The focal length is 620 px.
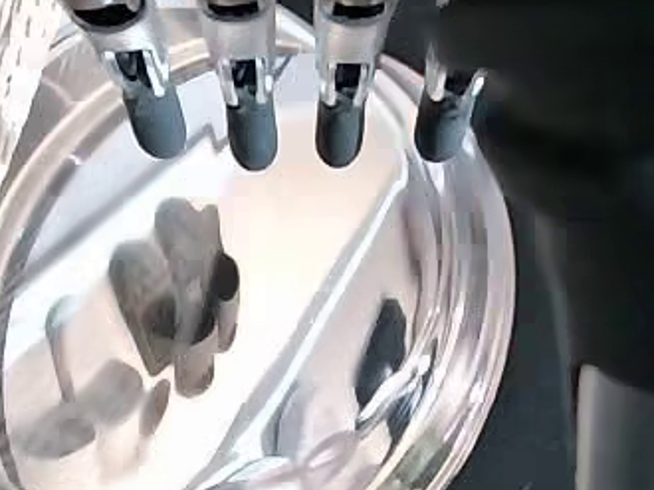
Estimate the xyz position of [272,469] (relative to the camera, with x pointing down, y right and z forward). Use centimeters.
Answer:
(9.3, -2.2, 24.6)

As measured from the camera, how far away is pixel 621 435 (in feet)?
0.23

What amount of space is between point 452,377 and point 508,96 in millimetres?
196

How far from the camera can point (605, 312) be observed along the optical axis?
0.07 meters

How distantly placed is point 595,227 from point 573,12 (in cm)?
1.9

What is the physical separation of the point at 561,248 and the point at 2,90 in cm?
24.7

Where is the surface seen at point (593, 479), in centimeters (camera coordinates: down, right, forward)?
(2.8, 3.2, 7.5)

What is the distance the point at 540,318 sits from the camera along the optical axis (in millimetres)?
245

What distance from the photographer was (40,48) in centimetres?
25.8

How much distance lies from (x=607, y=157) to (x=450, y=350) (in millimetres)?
199

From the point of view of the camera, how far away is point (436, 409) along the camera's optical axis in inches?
9.58

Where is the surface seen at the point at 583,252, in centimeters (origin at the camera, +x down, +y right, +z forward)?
(0.1, 2.5, 6.4)

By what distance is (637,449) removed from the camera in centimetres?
6.9

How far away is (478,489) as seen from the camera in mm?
229

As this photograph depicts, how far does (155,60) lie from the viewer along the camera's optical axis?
0.13m

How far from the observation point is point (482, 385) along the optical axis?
0.24 meters
